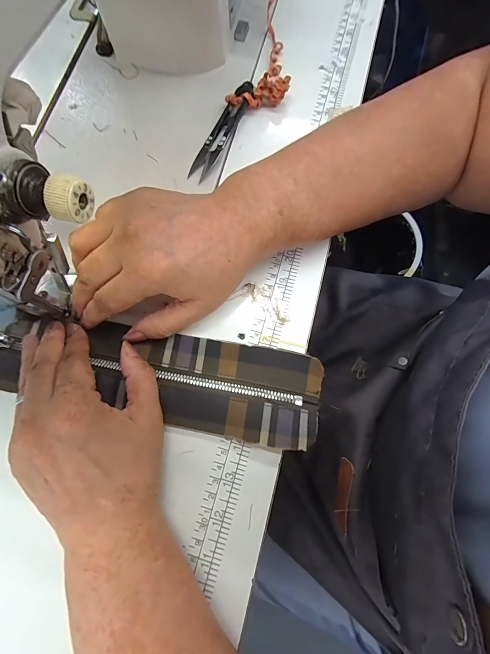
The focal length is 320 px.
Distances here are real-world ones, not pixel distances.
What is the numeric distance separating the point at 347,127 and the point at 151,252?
0.558 feet

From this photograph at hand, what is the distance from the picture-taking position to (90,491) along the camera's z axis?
0.597ft

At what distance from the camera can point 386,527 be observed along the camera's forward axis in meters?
0.285

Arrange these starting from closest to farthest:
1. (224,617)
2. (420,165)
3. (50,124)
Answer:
(224,617)
(420,165)
(50,124)

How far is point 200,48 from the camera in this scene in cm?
30.8

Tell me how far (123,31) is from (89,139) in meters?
0.103

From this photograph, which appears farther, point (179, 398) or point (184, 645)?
point (179, 398)

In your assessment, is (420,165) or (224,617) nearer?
(224,617)

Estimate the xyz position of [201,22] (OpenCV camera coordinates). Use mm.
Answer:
(-39, -271, 287)

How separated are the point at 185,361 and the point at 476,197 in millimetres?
268

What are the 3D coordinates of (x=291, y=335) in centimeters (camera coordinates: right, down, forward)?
(3.6, 0.7, 24.9)

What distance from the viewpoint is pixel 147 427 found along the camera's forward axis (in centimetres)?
21.0

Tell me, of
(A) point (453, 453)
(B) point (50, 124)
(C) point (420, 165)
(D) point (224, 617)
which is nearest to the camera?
(A) point (453, 453)

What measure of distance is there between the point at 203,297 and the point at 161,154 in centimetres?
16.2

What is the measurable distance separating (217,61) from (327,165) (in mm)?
194

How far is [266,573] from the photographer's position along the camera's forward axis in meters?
0.368

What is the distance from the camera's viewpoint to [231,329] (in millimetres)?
252

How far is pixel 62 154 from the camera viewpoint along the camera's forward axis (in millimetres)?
295

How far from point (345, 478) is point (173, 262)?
251 millimetres

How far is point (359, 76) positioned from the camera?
0.322 meters

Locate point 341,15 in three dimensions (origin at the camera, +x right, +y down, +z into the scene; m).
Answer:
(0.099, -0.319, 0.329)

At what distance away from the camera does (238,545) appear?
215mm

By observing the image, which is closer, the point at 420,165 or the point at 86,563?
the point at 86,563
